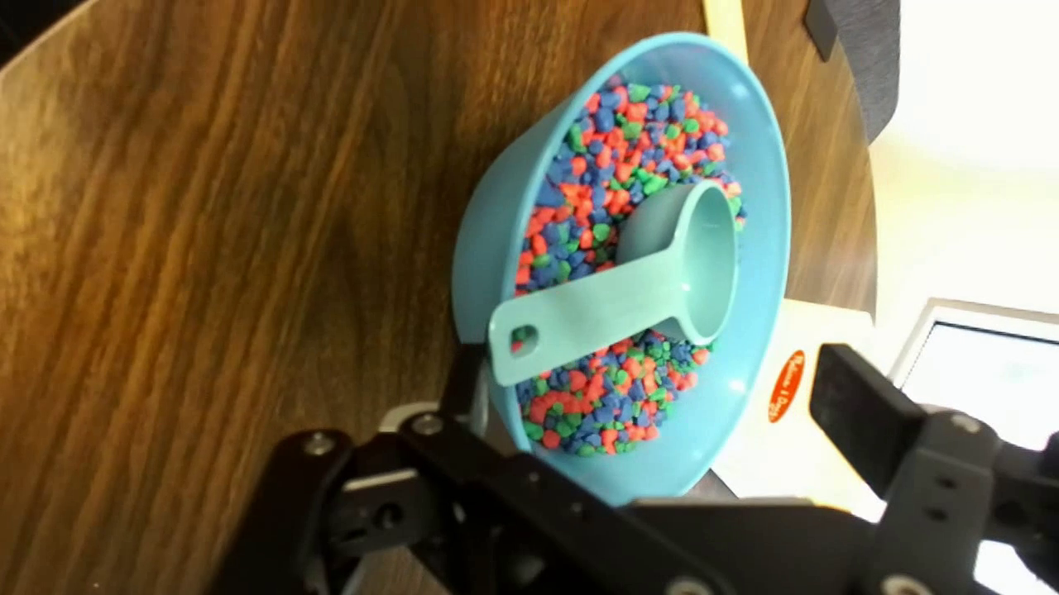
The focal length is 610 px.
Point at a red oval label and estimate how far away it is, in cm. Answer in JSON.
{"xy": [784, 389], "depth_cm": 39.9}
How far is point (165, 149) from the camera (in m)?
0.155
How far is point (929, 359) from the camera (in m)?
1.686
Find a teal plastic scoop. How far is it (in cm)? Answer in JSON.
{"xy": [667, 290], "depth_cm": 20.9}
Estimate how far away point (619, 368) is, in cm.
24.3
